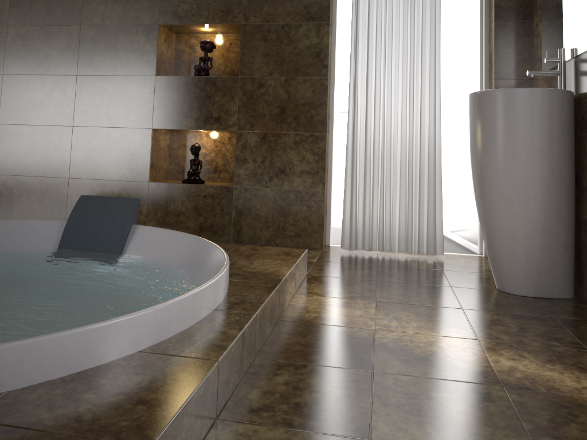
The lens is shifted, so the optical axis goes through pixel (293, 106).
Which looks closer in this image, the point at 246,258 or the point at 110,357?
the point at 110,357

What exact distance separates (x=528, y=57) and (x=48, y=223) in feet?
9.18

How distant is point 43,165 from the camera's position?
3.44 metres

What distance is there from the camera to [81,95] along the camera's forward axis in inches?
136

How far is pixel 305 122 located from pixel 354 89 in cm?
38

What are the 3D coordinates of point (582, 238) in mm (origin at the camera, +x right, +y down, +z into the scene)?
(1242, 567, 2128)

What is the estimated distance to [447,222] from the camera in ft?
12.4

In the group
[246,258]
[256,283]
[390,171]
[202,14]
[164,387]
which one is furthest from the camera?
[202,14]

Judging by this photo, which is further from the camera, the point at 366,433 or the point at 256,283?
the point at 256,283

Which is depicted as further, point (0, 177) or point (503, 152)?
point (0, 177)

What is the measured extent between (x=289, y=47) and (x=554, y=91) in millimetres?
1611

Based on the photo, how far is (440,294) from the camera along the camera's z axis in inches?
84.5

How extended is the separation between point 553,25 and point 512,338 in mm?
1590

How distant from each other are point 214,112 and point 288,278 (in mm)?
1573

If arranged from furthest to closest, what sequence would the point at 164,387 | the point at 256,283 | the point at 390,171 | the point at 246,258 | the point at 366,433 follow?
the point at 390,171 → the point at 246,258 → the point at 256,283 → the point at 366,433 → the point at 164,387

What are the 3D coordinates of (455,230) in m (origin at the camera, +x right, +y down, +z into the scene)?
(1.17, 0.90, 3.59)

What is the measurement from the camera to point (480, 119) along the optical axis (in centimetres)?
225

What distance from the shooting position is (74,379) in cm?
99

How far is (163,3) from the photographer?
11.2 feet

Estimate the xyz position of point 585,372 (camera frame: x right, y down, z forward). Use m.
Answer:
(0.82, 0.75, 1.40)

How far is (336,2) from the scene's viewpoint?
10.9ft

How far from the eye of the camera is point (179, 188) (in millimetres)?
3251

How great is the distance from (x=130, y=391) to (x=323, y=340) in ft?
2.51
